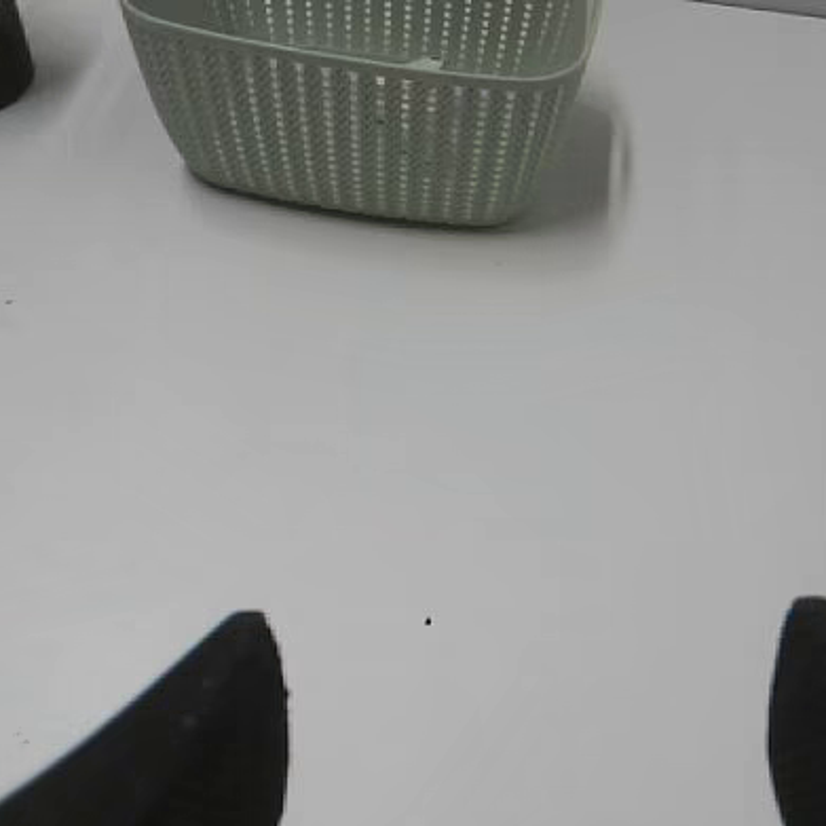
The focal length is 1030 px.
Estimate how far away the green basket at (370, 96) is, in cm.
45.5
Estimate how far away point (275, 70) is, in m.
0.426
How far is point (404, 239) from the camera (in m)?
0.490
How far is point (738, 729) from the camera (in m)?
0.354
